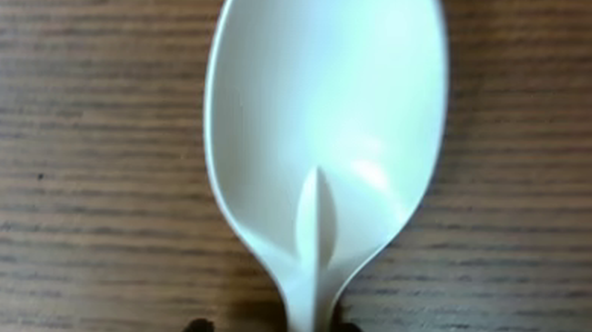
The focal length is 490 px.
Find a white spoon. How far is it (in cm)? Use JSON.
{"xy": [327, 99], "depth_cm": 8.1}
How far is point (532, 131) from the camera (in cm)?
8.8
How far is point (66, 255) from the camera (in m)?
0.10
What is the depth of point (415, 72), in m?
0.08
